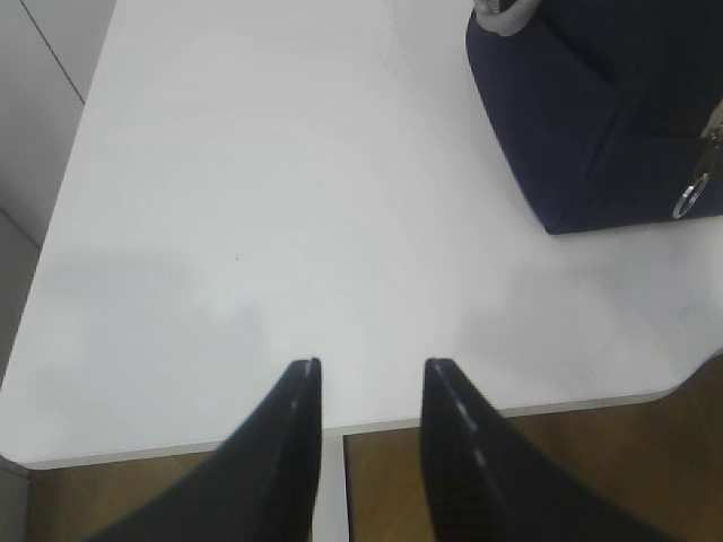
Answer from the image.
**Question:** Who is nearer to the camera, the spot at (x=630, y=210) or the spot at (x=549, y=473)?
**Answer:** spot at (x=549, y=473)

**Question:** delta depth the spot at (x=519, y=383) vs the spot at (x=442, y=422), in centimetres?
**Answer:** 23.4

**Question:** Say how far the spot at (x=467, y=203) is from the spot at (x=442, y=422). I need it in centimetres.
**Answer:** 32.5

